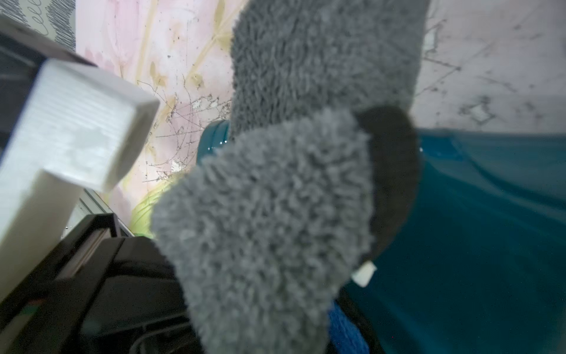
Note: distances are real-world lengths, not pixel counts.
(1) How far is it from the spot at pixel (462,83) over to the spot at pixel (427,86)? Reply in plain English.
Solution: Between the spot at pixel (462,83) and the spot at pixel (427,86), the distance is 1.6cm.
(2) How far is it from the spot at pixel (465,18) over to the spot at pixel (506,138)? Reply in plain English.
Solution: Between the spot at pixel (465,18) and the spot at pixel (506,138), the distance is 6.4cm.
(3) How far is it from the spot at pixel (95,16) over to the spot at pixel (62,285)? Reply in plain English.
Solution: Between the spot at pixel (95,16) and the spot at pixel (62,285), the distance is 39.2cm.
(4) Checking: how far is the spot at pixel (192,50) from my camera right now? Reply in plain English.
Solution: The spot at pixel (192,50) has a depth from the camera of 20.5cm.
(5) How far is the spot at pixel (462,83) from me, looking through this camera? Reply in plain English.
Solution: Relative to the camera, the spot at pixel (462,83) sits at a depth of 11.1cm.
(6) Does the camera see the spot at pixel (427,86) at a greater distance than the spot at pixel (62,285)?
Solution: Yes
